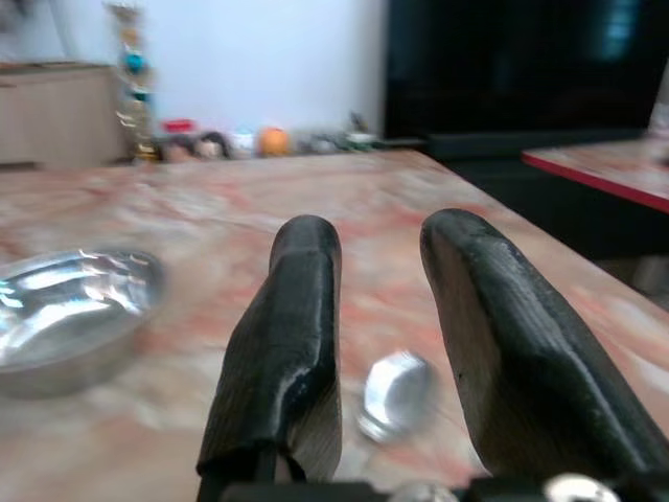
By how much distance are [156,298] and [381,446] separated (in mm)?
180

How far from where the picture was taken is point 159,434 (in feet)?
0.777

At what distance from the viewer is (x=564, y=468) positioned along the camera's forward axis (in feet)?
0.237

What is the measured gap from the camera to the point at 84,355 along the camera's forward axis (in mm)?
264

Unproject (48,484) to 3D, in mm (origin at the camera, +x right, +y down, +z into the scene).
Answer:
(-144, 119, 210)

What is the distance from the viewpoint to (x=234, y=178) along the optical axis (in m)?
0.804

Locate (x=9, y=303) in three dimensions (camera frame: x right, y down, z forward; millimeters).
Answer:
(-247, 43, 316)

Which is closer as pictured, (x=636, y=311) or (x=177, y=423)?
(x=177, y=423)

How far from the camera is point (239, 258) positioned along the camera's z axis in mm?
447

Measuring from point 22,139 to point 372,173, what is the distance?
0.757 meters

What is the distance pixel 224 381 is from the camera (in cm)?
7.6

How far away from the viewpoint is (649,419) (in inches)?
2.74

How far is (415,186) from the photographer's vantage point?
0.704m

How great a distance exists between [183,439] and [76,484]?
52 mm

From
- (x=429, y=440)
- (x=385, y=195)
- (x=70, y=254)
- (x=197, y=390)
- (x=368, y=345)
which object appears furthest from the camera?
(x=385, y=195)

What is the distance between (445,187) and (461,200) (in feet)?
0.252

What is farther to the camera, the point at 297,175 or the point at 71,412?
the point at 297,175
